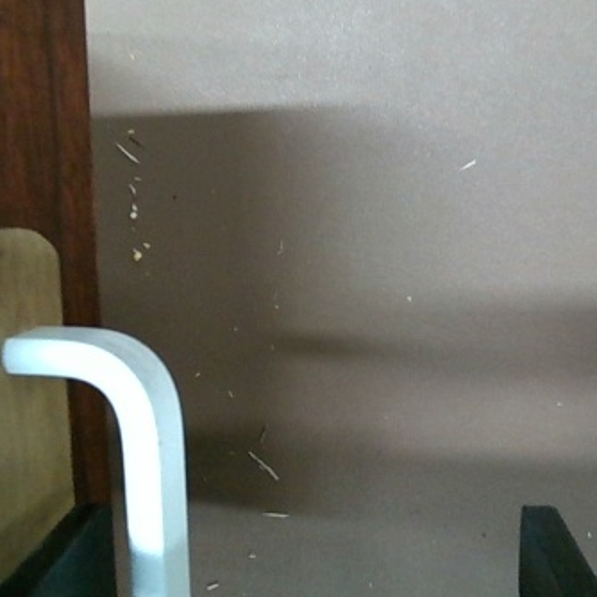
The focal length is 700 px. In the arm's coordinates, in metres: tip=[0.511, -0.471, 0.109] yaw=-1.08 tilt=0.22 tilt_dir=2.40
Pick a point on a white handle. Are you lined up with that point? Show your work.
White handle: at (145, 510)
Where the gripper would land: (399, 373)
Offset right in the picture ≈ -0.025 m
Offset up in the picture ≈ 0.021 m (measured in the arm's xy plane; from this camera angle, the point appears below the landing spot)
Picture right, in the arm's axes = (cos(yaw), sin(yaw)) = (cos(-1.08), sin(-1.08)) = (0.471, -0.882)
Picture up, in the arm's axes = (-sin(yaw), cos(yaw)) = (0.882, 0.471)
Move = offset right × picture right + offset up × picture up = -0.025 × (0.471, -0.882) + 0.021 × (0.882, 0.471) = (0.007, 0.032) m
Target = tip + move = (0.511, -0.471) + (0.007, 0.032) = (0.518, -0.439) m
Length of the move = √(0.007² + 0.032²) = 0.033 m
Lined up (within 0.02 m)? 0.033 ≥ 0.02, so no
